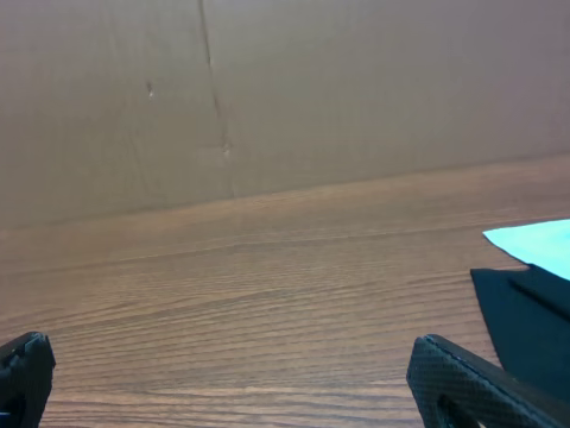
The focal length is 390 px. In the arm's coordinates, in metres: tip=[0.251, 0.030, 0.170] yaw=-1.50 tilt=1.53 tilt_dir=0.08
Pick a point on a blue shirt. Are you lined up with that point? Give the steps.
Blue shirt: pixel (561, 243)
Spot straight below the gripper: below the image
Offset right in the image ≈ 0.294 m
Offset up in the image ≈ 0.257 m
Image right, in the arm's axes = (cos(yaw), sin(yaw)) = (cos(-1.50), sin(-1.50)) = (0.071, -0.997)
Image up, in the arm's axes = (-sin(yaw), cos(yaw)) = (0.997, 0.071)
Move = offset right * image right + offset up * image up = 0.294 * (0.071, -0.997) + 0.257 * (0.997, 0.071) = (0.277, -0.275) m
Target = tip + move = (0.251, 0.030) + (0.277, -0.275) = (0.528, -0.245) m
Distance to move = sqrt(0.277^2 + (-0.275)^2) = 0.390 m
Lined up (within 0.02 m)? 0.390 >= 0.02, so no
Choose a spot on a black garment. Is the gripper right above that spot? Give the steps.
Black garment: pixel (542, 327)
Spot straight below the gripper: below the image
Offset right in the image ≈ 0.208 m
Offset up in the image ≈ 0.157 m
Image right, in the arm's axes = (cos(yaw), sin(yaw)) = (cos(-1.50), sin(-1.50)) = (0.071, -0.997)
Image up, in the arm's axes = (-sin(yaw), cos(yaw)) = (0.997, 0.071)
Move = offset right * image right + offset up * image up = 0.208 * (0.071, -0.997) + 0.157 * (0.997, 0.071) = (0.171, -0.196) m
Target = tip + move = (0.251, 0.030) + (0.171, -0.196) = (0.422, -0.166) m
Distance to move = sqrt(0.171^2 + (-0.196)^2) = 0.260 m
Lined up (within 0.02 m)? 0.260 >= 0.02, so no
